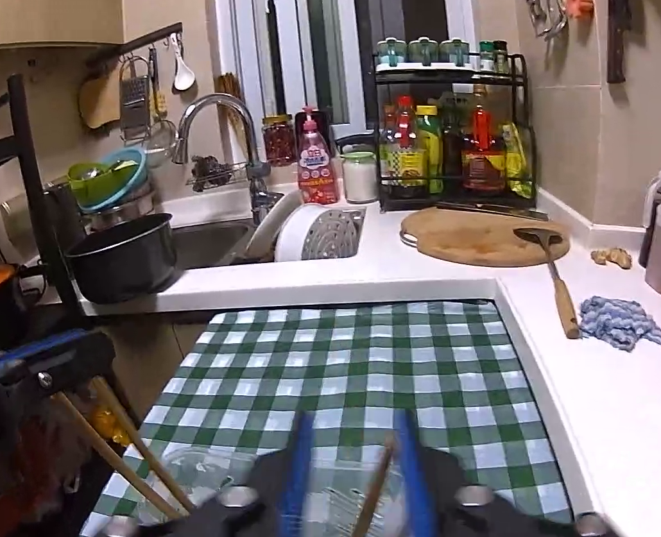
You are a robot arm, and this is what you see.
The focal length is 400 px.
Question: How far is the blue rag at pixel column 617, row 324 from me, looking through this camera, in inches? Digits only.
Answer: 15.4

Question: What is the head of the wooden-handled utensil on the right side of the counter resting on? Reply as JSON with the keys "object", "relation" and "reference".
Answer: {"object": "head of the wooden-handled utensil", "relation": "on", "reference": "wooden cutting board"}

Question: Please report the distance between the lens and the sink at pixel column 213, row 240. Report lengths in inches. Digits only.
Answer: 39.8

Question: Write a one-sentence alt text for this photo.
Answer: A robot gripper's view of a home kitchen with a checkered cloth in front of a white counter, a sink and a black rack of bottles.

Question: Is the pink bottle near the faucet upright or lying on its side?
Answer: Upright

